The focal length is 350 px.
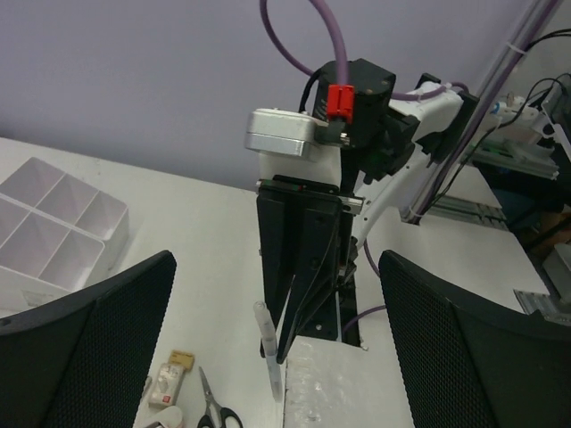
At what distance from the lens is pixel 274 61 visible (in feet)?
2.17

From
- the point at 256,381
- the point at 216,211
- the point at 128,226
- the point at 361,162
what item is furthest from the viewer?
the point at 216,211

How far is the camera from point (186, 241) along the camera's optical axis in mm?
661

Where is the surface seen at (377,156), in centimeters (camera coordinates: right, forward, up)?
(8.6, 34.3, 5.9)

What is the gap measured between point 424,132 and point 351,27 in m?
0.30

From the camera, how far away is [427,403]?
10.1cm

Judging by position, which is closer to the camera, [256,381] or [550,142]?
[256,381]

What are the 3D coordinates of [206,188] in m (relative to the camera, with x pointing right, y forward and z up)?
(-0.191, 0.787, 0.063)

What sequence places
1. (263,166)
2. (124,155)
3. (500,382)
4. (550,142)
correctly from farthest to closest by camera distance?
(550,142) → (124,155) → (263,166) → (500,382)

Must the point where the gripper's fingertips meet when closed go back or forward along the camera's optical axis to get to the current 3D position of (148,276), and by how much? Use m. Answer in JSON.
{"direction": "back", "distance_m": 0.022}

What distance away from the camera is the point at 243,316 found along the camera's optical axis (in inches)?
22.57

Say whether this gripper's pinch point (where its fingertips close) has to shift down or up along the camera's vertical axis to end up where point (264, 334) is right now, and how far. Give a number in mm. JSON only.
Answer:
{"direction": "down", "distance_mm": 58}

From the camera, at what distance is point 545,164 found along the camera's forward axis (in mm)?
1274

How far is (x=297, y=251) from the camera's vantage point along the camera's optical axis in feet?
0.83

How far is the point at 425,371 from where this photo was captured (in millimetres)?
103

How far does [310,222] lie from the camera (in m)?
0.24

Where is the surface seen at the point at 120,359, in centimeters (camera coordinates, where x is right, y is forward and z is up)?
(-5.1, 10.4, -4.3)

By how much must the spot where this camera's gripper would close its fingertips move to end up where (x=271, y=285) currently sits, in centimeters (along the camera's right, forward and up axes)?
(-0.6, 10.8, -2.6)

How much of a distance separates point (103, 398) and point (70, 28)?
0.77 metres

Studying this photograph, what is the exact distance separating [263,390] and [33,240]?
0.39 metres

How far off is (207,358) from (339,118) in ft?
1.41

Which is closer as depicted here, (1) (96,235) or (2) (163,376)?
(2) (163,376)

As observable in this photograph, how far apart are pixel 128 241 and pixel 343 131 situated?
54.2 cm

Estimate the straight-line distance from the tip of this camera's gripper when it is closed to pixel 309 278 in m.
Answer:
0.10

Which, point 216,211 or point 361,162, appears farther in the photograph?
point 216,211

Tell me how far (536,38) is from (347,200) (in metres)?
0.59

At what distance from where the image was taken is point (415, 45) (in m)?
0.63
